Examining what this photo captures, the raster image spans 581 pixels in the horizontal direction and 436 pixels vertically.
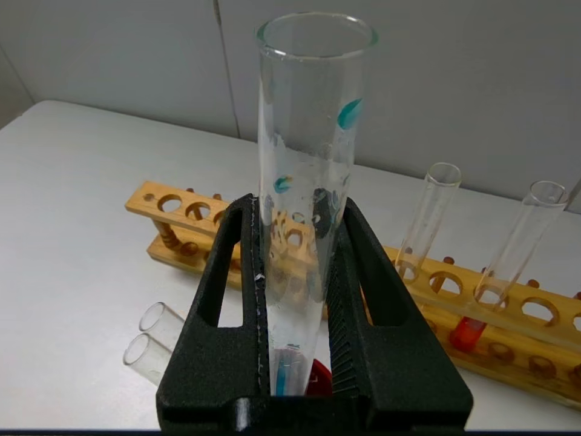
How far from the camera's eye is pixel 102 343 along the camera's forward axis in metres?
0.352

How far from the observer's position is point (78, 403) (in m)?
0.315

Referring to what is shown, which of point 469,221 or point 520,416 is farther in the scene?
point 469,221

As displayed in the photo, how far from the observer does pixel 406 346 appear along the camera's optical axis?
0.378ft

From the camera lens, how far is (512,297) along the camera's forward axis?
27.9 centimetres

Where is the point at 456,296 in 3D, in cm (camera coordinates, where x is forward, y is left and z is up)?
(28.2, -11.4, -5.4)

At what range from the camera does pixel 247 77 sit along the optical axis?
1.595ft

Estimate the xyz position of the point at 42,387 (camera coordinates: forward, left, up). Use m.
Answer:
(0.323, 0.217, -0.148)

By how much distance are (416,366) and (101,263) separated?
0.390 meters

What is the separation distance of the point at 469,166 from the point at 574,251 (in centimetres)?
12.8

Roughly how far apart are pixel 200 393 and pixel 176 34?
1.556ft

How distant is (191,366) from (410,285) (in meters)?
0.214

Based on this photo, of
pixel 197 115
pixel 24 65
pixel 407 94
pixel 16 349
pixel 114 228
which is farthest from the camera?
pixel 24 65

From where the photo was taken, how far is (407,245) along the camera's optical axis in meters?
0.268

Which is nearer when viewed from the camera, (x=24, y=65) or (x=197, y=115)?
(x=197, y=115)

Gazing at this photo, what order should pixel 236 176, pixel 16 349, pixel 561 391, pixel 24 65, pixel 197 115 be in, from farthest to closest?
pixel 24 65 → pixel 197 115 → pixel 236 176 → pixel 16 349 → pixel 561 391

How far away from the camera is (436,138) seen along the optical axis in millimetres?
443

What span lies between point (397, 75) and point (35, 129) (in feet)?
1.810

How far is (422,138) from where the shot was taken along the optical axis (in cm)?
45.0

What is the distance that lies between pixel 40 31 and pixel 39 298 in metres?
0.410

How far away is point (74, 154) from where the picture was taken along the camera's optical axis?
0.550m

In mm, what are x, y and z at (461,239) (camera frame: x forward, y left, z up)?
(425, -177, -22)

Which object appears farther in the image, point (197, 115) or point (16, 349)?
point (197, 115)
